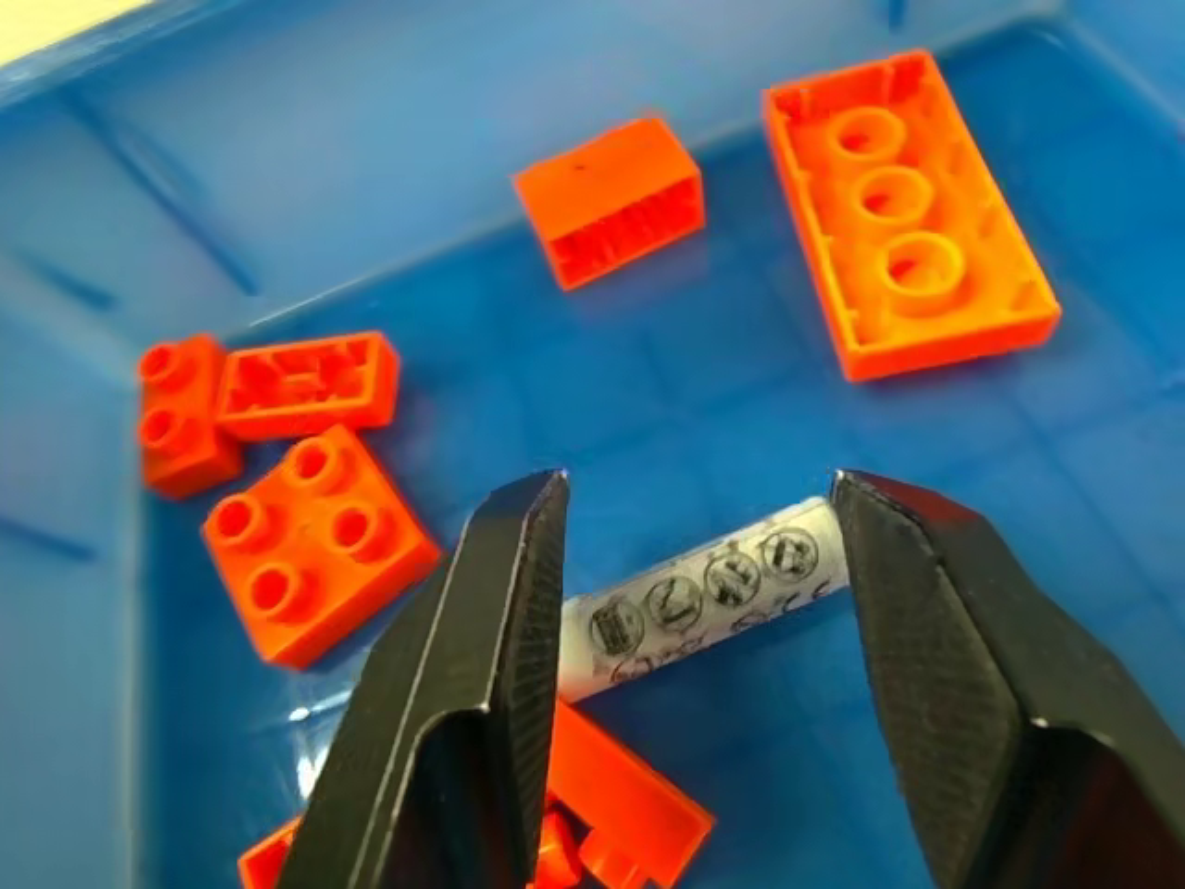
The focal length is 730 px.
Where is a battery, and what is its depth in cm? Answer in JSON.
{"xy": [713, 591], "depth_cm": 11.3}
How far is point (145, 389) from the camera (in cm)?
15.7
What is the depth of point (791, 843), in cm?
10.5
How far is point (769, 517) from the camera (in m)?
0.117
